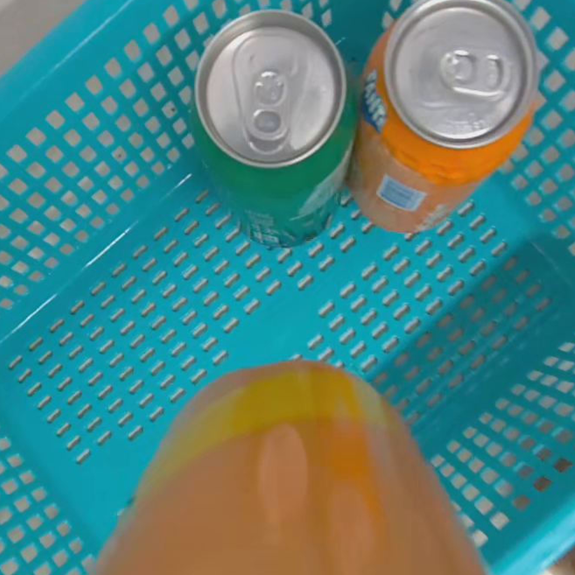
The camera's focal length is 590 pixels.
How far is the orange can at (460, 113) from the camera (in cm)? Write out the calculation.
Physical span ≈ 5.7 cm
Endpoints: (363, 99), (529, 124)
Apparent span = √((529 - 363)² + (124 - 99)²) = 168 px
Distance = focal length · physical span / apparent span = 590 · 5.7 / 168 = 20.0 cm
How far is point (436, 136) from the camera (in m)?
0.202
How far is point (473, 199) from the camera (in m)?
0.311
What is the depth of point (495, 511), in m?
0.233
